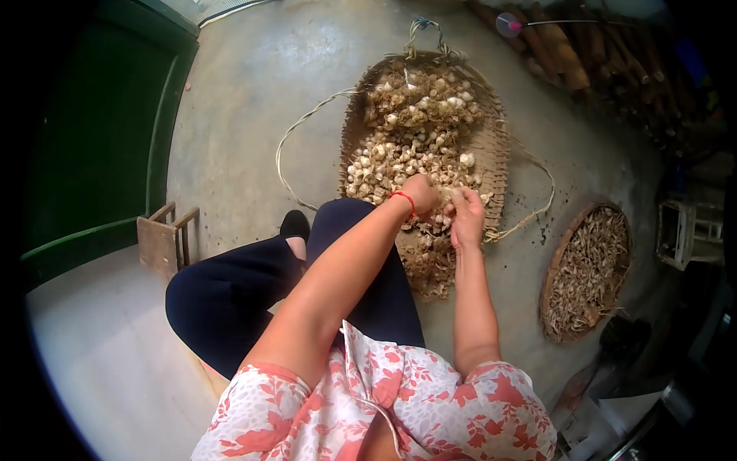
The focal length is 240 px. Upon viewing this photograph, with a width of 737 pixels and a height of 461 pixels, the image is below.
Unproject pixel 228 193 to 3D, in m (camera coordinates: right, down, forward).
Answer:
(-0.482, -0.109, 0.633)

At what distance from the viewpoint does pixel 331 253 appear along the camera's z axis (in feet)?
0.91

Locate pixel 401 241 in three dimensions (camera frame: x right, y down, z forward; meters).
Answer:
(0.058, 0.037, 0.659)

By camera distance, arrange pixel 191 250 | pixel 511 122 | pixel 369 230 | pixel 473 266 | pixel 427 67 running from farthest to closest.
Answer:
pixel 191 250 → pixel 511 122 → pixel 427 67 → pixel 473 266 → pixel 369 230

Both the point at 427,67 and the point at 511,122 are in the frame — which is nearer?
the point at 427,67

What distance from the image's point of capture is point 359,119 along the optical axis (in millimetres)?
533

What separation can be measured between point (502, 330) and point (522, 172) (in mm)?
561

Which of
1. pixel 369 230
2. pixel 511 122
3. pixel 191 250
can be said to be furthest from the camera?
pixel 191 250

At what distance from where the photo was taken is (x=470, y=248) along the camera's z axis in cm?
40.6

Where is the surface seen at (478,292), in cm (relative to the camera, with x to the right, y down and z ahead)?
(17.8, 11.7, 39.1)

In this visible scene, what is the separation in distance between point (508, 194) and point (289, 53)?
0.80 m

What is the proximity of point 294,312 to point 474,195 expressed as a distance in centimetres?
38.4

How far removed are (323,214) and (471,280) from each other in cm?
28.8

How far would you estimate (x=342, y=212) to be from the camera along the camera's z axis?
0.40 meters

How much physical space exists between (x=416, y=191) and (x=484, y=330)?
0.28 meters

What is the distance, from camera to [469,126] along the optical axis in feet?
1.83

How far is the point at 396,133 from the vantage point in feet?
1.89

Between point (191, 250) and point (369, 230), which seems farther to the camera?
point (191, 250)

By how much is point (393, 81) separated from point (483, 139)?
28.1 centimetres

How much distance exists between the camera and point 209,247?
66.1cm

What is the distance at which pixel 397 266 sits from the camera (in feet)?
1.29

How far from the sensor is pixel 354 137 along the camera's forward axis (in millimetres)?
541

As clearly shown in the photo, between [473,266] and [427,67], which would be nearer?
[473,266]
